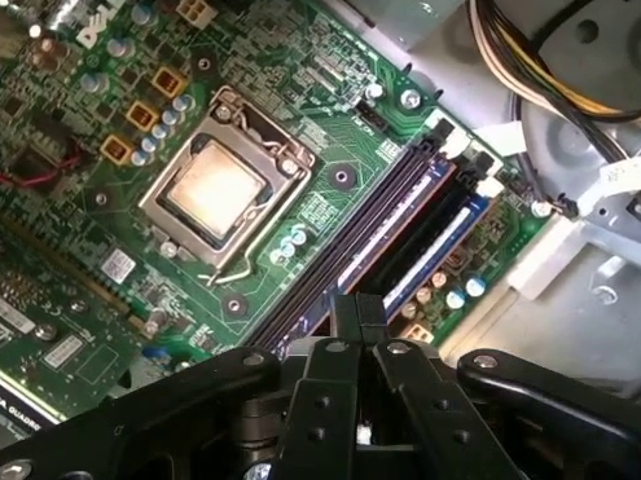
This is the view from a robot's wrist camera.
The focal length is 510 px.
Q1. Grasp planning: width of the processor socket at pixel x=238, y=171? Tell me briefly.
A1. 4.9 centimetres wide.

